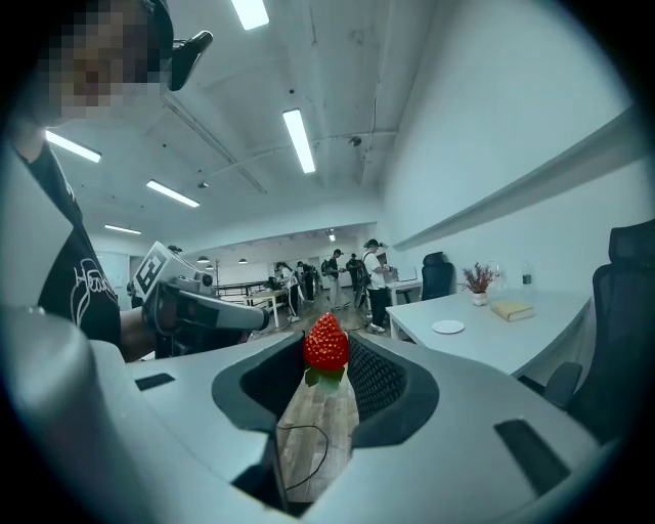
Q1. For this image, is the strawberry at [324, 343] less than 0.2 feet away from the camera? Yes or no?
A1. No.

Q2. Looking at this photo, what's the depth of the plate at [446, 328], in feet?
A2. ~2.0 feet.

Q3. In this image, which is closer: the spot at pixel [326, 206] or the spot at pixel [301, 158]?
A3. The spot at pixel [301, 158].

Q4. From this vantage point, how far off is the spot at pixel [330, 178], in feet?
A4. ~11.2 feet.

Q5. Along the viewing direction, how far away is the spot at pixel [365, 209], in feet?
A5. ~11.4 feet.

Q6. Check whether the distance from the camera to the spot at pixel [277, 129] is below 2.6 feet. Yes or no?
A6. No.

